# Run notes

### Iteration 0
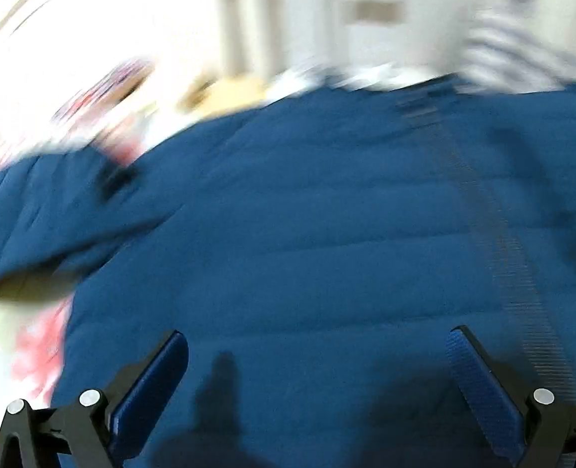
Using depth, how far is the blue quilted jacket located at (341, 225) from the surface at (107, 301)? approximately 0.147 m
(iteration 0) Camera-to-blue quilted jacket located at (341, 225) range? approximately 0.176 m

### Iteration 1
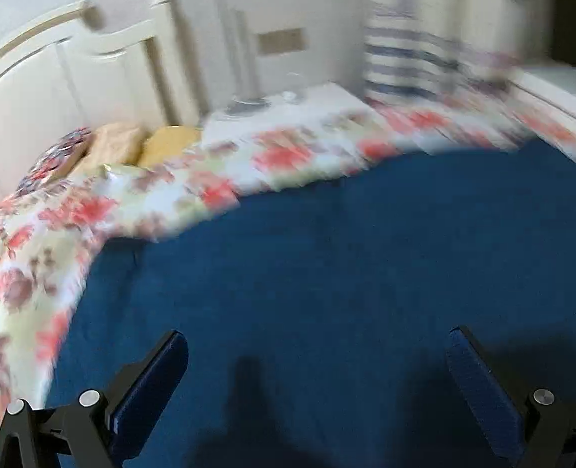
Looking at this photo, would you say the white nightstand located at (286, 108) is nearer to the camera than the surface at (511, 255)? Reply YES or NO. NO
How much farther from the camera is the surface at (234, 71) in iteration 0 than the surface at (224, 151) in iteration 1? 0.483 m
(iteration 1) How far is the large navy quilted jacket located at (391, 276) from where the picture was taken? approximately 0.193 m
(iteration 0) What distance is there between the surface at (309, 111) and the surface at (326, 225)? approximately 0.149 m
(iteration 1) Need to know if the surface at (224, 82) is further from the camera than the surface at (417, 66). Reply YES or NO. YES
